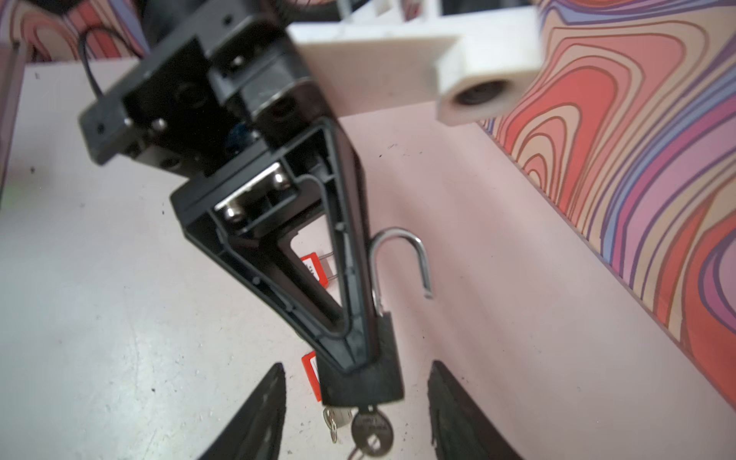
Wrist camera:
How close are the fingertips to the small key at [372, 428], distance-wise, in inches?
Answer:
0.8in
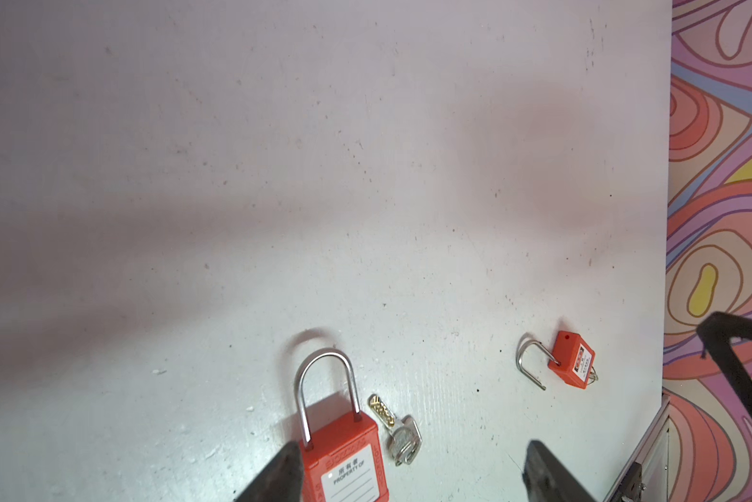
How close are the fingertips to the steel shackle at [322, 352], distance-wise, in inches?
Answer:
2.9in
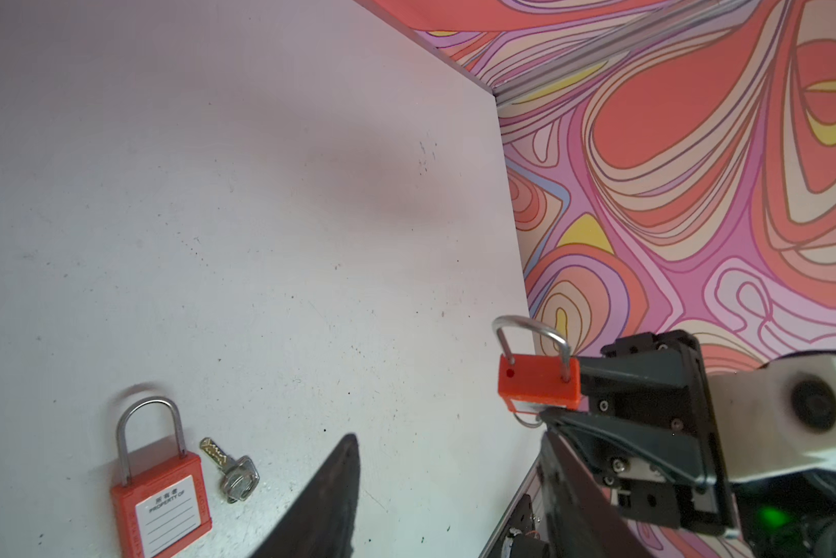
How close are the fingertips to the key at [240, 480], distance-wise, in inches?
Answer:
9.3in
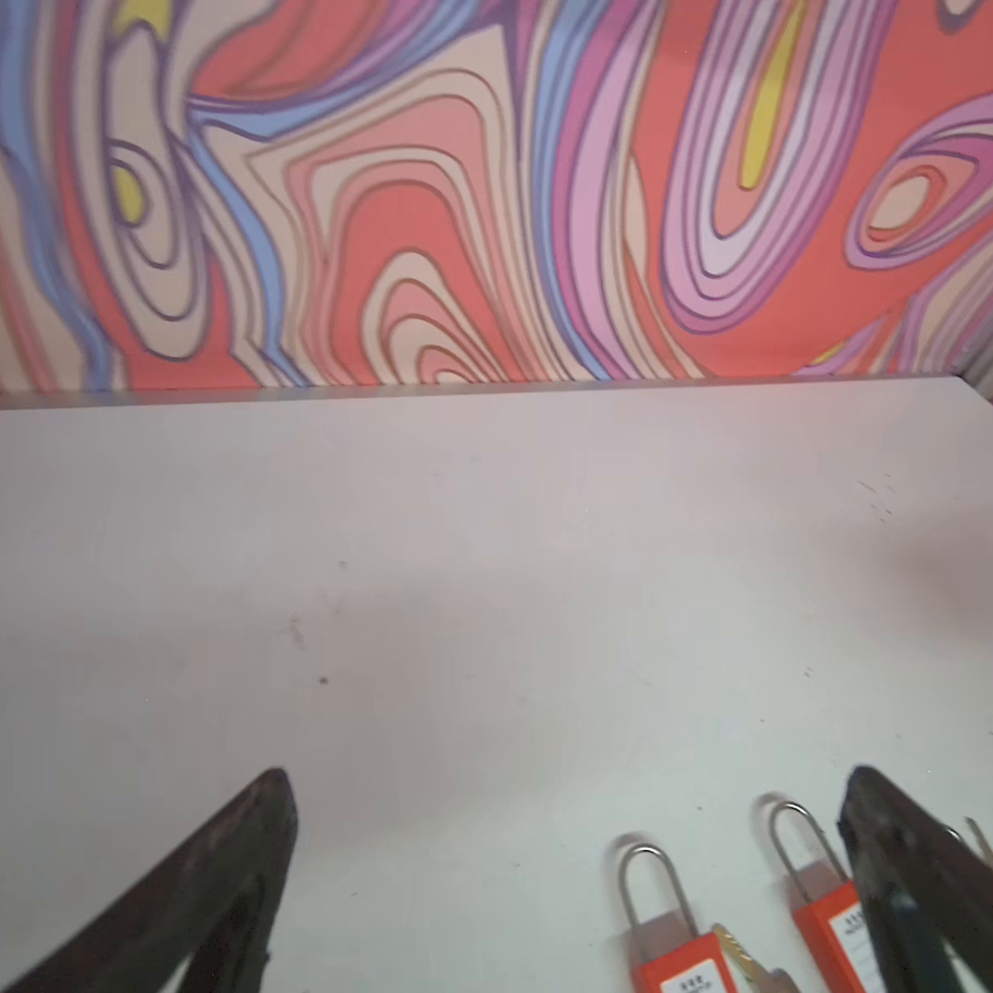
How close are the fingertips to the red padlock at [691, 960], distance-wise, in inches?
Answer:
8.5in
